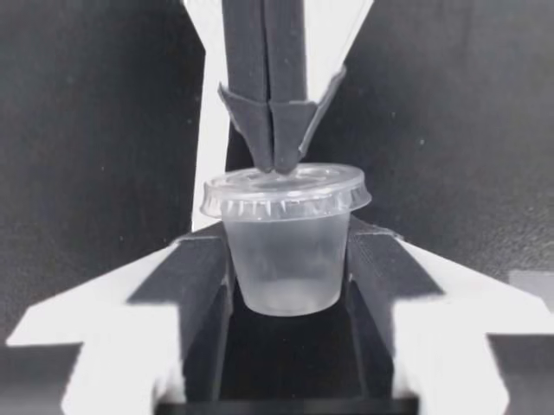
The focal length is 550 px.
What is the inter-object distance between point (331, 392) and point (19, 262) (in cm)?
10.0

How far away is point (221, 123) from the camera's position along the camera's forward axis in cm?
17.3

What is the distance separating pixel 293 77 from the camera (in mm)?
121

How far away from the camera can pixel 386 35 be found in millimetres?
182

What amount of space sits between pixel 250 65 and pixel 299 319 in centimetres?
8.2

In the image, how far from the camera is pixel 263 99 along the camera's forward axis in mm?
125

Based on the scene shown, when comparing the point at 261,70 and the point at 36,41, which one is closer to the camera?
the point at 261,70

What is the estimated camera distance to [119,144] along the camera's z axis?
0.169 m

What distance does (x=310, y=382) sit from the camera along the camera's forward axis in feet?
0.542

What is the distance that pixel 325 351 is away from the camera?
0.547 feet

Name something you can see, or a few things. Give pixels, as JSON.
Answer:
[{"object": "cup", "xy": [290, 254]}]

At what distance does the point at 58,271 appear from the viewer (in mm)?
163

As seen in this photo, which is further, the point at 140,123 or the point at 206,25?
the point at 140,123

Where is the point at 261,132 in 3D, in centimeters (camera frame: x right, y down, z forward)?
(-0.7, -1.7, 12.8)

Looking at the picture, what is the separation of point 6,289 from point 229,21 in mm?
106

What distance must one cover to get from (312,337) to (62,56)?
0.116m

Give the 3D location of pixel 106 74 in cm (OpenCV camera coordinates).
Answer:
(-5.9, -4.1, 17.2)
